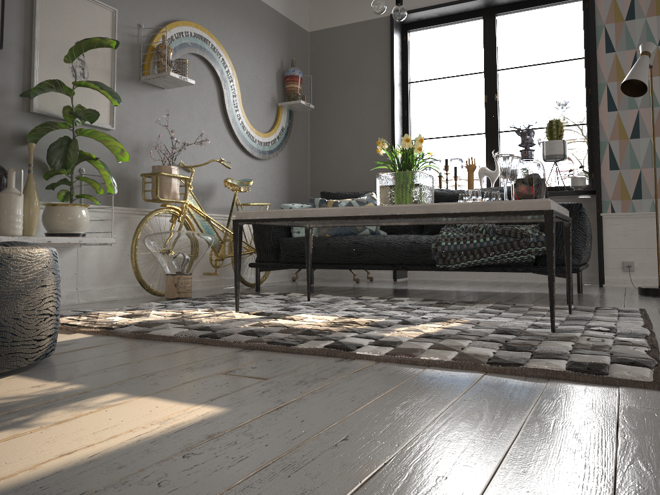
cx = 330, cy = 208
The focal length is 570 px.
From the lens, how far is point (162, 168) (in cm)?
380

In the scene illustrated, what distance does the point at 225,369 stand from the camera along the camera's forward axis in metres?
1.56

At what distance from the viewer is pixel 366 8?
5.80 meters

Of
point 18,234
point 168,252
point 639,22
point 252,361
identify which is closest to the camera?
point 252,361

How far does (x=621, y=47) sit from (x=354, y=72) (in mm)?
2427

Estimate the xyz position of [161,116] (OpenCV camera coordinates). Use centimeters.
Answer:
(-122, -66, 411)

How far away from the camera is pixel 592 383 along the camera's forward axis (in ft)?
4.57

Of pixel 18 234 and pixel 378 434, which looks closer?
pixel 378 434

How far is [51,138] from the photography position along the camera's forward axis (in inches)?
131

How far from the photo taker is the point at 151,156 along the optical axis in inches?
150

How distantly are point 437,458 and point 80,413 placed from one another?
721mm

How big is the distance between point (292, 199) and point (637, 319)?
371 centimetres

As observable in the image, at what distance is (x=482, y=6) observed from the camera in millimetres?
5365

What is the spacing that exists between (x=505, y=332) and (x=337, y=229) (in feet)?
7.21

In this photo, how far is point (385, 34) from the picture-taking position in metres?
5.68

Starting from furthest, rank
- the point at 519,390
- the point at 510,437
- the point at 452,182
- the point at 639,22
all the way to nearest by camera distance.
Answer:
1. the point at 452,182
2. the point at 639,22
3. the point at 519,390
4. the point at 510,437

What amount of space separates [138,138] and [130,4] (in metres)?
0.92

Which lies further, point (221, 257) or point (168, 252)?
point (221, 257)

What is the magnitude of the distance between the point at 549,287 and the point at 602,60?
134 inches

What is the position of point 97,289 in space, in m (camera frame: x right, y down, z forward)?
(-1.45, 0.50, 3.55)

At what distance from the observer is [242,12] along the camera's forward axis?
5.04 meters

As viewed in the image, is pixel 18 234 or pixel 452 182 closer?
pixel 18 234

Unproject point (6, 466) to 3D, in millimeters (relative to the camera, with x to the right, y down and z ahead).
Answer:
(-495, 396, 873)
